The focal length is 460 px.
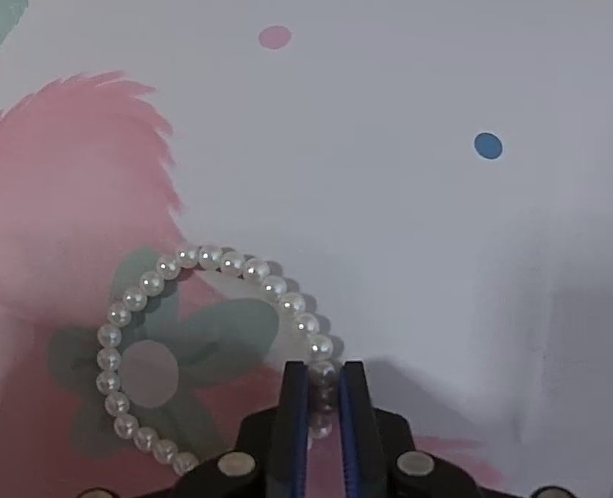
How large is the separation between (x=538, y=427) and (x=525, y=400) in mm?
10

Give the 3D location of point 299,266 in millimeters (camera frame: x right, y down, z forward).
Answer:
(-2, 5, 140)

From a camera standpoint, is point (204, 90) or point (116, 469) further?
point (204, 90)

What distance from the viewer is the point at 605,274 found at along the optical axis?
13.3 centimetres

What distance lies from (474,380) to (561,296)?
0.041m

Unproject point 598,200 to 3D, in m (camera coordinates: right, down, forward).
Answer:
(0.106, -0.018, 0.141)

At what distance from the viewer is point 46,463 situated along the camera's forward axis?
0.125 m

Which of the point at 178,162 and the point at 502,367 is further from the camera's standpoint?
the point at 178,162

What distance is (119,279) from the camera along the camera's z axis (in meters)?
0.141

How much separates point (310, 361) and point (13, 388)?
0.352 ft

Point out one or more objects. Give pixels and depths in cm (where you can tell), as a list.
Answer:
- cartoon tablecloth (394, 98): 15.5 cm
- pearl bracelet (199, 353)

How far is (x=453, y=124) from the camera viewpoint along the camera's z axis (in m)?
0.151

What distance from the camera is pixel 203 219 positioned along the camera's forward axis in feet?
0.477

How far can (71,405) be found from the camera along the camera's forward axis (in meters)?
0.130

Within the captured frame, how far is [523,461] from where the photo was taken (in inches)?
4.68

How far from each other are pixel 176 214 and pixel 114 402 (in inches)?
2.54

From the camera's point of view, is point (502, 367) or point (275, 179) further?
point (275, 179)

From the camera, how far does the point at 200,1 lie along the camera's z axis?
0.571 ft
